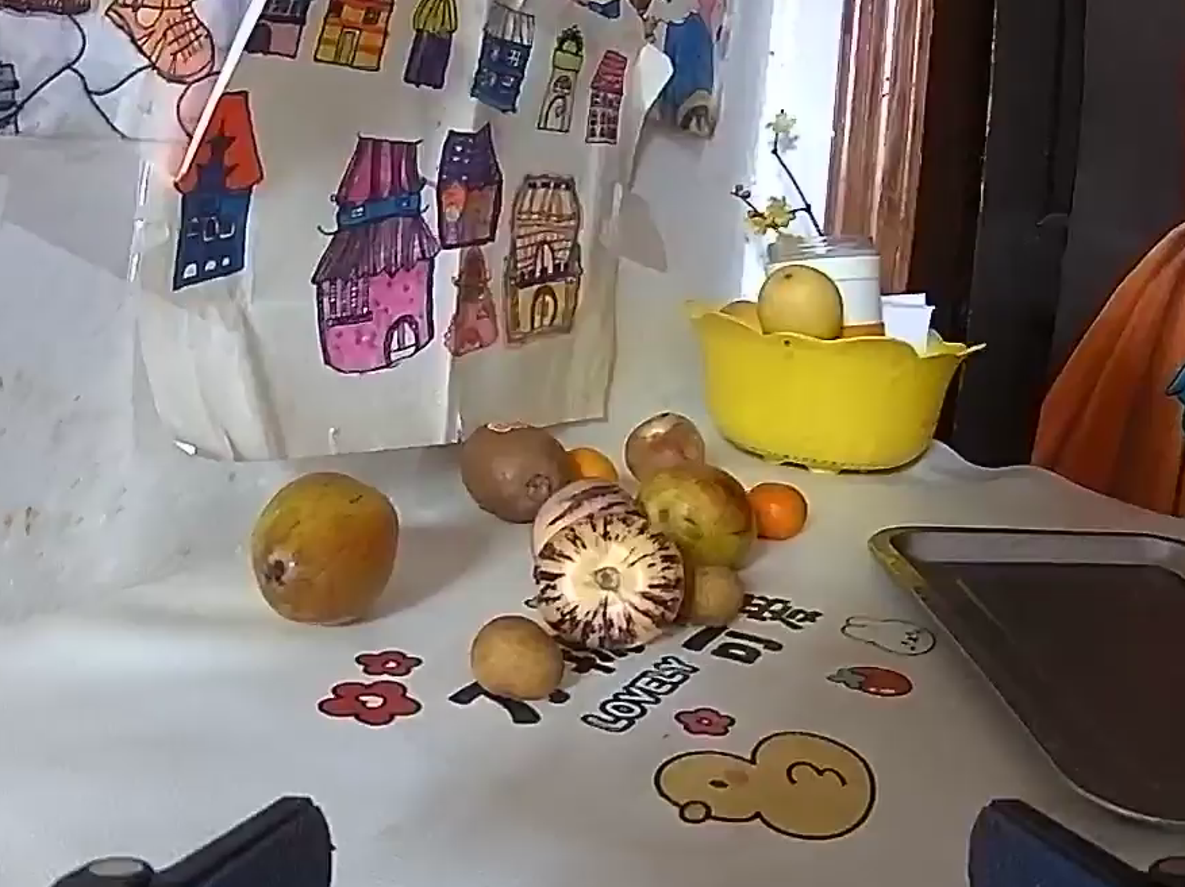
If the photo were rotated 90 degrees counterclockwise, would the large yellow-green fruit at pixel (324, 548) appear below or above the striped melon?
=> Below
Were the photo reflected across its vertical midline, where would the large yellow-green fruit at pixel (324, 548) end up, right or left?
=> Right
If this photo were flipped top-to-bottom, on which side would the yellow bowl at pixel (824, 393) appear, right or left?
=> Right
